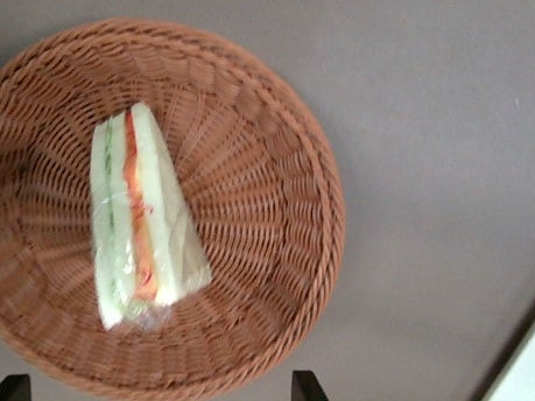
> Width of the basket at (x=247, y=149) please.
0.287 m
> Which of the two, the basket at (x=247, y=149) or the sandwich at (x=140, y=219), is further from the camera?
the basket
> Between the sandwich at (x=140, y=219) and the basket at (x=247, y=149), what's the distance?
0.112 m
